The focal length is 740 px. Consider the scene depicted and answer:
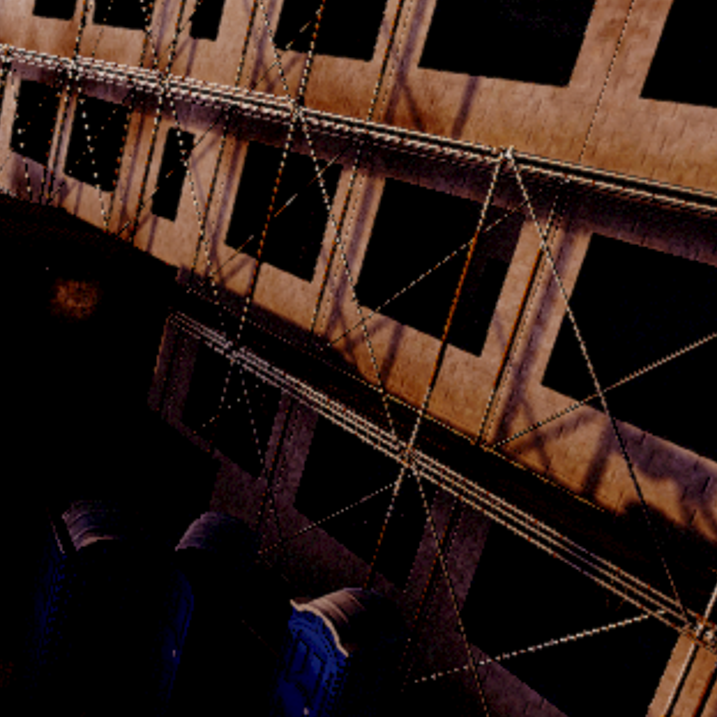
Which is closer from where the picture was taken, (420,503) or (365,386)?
(365,386)

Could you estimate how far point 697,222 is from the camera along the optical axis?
8.63 metres

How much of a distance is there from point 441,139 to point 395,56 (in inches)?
148

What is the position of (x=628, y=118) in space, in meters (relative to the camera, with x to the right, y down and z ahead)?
(3.57, -3.14, 9.53)

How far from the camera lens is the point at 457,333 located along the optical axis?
20.1 m

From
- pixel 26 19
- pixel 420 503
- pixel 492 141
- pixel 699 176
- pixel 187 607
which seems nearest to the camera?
pixel 699 176

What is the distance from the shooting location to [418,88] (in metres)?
12.1

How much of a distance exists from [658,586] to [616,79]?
6453 millimetres

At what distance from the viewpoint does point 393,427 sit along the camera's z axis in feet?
32.1

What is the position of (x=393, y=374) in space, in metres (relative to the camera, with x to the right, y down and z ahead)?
(0.61, 0.28, 12.19)

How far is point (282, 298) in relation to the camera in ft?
46.6

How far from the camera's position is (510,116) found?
10791 millimetres

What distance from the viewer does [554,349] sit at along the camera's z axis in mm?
10207

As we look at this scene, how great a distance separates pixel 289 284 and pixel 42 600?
686 cm

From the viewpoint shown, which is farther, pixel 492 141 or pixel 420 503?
pixel 420 503

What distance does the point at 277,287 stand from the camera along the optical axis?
47.0 ft

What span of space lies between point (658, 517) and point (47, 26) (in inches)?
845

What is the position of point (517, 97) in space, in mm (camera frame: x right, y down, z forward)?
(2366, -3810, 10725)

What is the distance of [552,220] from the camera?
9979mm

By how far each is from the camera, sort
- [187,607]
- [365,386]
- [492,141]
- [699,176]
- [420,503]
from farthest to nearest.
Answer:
[420,503] > [365,386] > [492,141] > [187,607] > [699,176]

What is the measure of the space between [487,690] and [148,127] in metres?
14.3

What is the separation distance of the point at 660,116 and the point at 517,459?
496cm
